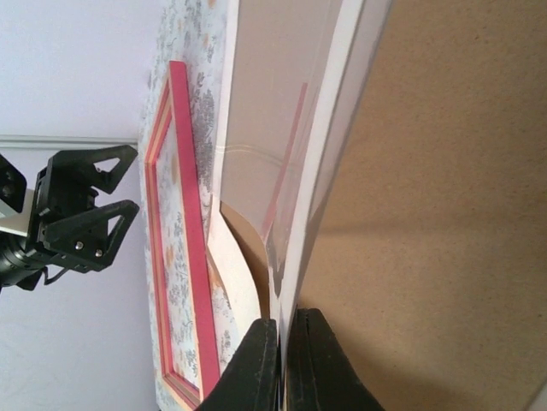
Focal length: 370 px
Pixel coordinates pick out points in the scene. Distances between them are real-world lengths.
[INFO] spatial distance the spot at [108, 76] to the spot at [126, 187]: 0.368 m.
[INFO] depth at the spot at [203, 271]: 0.409 m.
[INFO] sensor-to-spot at [155, 229] distance: 0.712 m.
[INFO] camera depth of the spot at [108, 76]: 0.752 m.
[INFO] camera distance difference the spot at [126, 187] vs the spot at [186, 178]: 0.608 m.
[INFO] the spot at [371, 373] distance from lens: 0.158 m.
